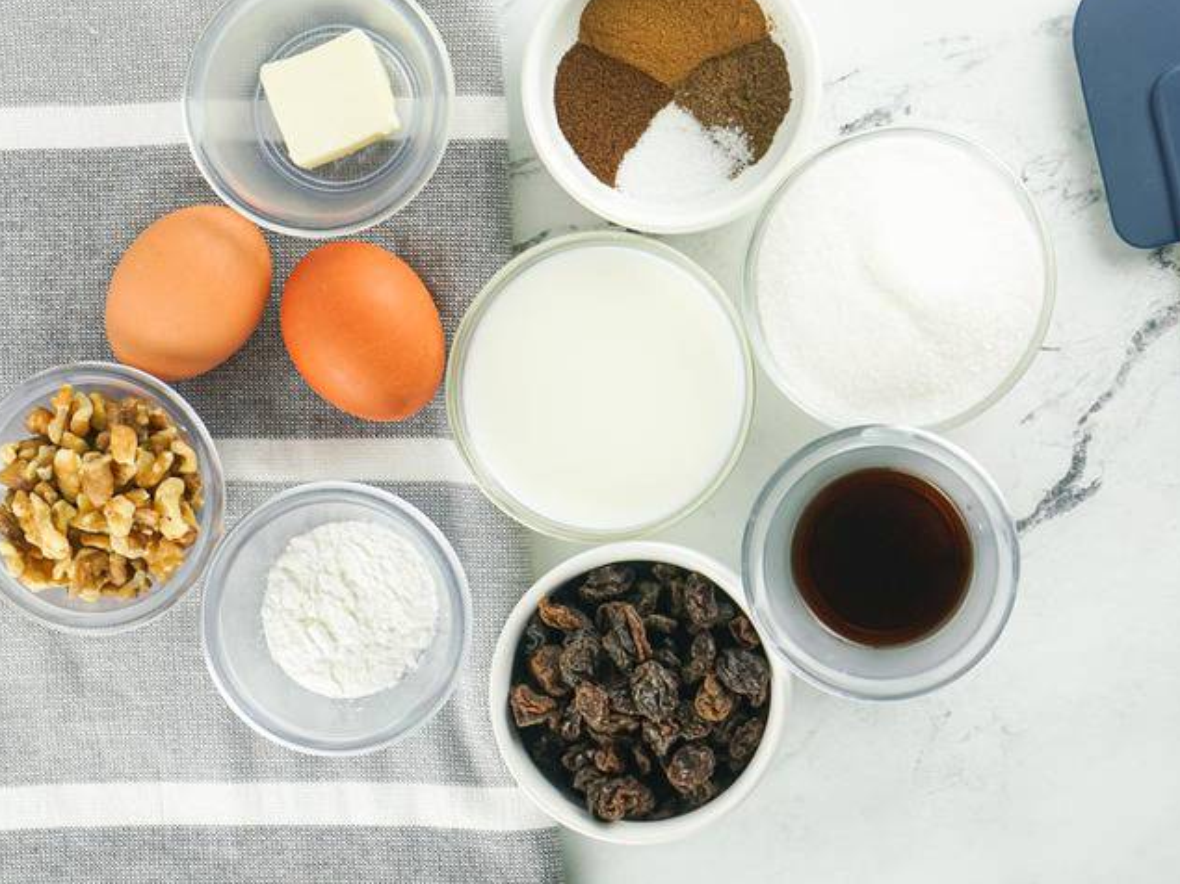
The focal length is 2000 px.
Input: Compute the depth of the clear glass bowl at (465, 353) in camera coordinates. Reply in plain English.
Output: From the viewpoint of this photo, the clear glass bowl at (465, 353) is 61.3 centimetres away.
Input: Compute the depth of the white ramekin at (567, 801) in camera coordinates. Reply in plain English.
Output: From the viewpoint of this photo, the white ramekin at (567, 801) is 60.1 centimetres away.
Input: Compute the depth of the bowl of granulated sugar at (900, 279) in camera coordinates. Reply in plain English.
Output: From the viewpoint of this photo, the bowl of granulated sugar at (900, 279) is 58.2 centimetres away.
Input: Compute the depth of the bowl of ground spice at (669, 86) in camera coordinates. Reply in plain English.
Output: From the viewpoint of this photo, the bowl of ground spice at (669, 86) is 60.8 centimetres away.
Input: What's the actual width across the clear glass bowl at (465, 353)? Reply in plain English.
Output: A gripper closing on the clear glass bowl at (465, 353) needs an opening of about 9.3 centimetres.
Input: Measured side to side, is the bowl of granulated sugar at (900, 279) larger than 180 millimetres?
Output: no
